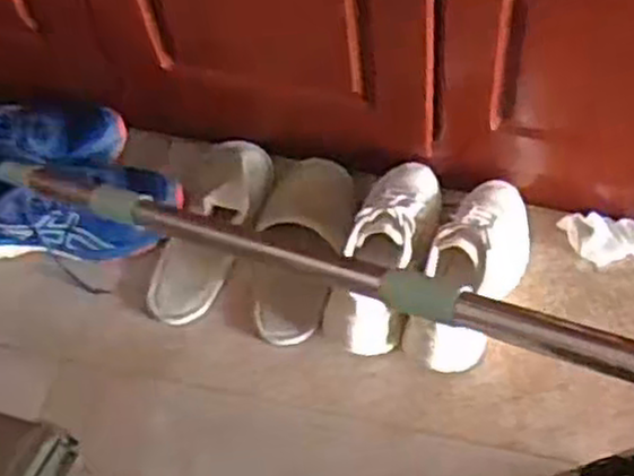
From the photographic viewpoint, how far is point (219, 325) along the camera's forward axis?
1065 millimetres

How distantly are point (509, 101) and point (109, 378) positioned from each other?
0.57m

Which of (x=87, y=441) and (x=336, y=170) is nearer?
(x=87, y=441)

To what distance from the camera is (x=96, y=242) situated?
113.5cm

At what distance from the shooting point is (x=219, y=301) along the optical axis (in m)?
1.08

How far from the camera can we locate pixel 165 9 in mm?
1036

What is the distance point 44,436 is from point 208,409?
322 mm

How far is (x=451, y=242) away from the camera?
3.215ft

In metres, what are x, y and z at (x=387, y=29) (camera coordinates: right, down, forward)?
(0.082, -0.224, 0.939)

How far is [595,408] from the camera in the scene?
95.4 centimetres

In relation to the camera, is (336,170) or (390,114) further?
(336,170)

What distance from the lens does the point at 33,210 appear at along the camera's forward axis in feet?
3.67

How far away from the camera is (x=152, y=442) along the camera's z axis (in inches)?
38.64

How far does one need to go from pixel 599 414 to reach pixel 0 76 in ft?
3.10

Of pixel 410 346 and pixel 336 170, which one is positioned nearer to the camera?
pixel 410 346

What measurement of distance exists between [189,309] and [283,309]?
0.376 feet

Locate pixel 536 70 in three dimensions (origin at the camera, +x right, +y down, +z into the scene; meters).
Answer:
(0.252, -0.189, 0.942)

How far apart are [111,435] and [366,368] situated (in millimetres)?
300

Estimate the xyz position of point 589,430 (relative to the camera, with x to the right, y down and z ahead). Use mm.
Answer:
(332, 233, 953)

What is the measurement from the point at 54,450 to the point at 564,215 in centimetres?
73.3

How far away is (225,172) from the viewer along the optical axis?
1.16 m
